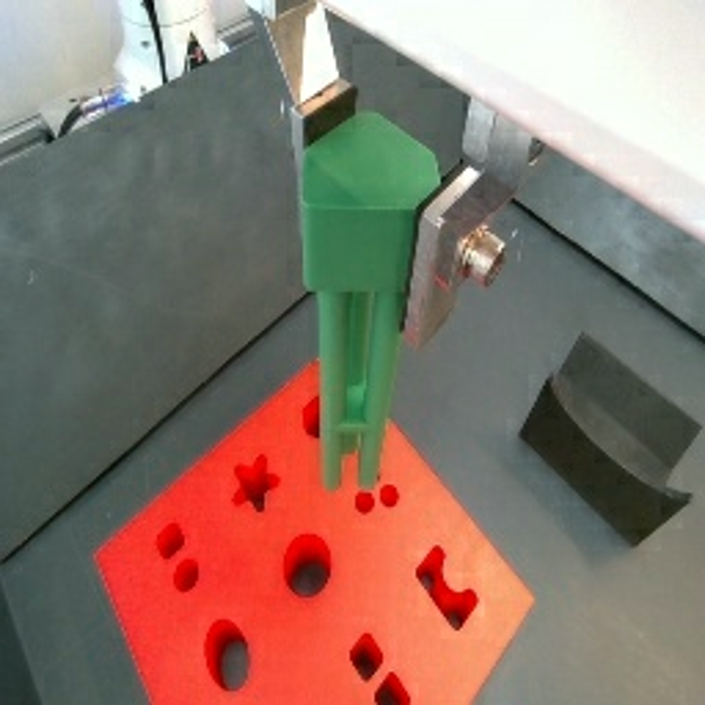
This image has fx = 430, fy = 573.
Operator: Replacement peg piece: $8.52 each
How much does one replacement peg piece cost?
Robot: $8.52
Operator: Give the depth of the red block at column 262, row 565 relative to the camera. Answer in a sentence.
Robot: The scene depth at the red block at column 262, row 565 is 31.2cm.
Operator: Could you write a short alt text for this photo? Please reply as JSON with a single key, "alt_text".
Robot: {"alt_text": "A gripper holds a green pronged piece above a red board with shaped holes, with a dark curved block nearby."}
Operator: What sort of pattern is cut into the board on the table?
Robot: Holes of various shapes
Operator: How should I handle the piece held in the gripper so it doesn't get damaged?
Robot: Hold it by its solid top and avoid bending the thin prongs below.
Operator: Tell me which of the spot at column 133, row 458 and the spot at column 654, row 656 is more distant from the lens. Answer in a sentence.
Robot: Of the spot at column 133, row 458 and the spot at column 654, row 656, the one sitting further away is the spot at column 133, row 458.
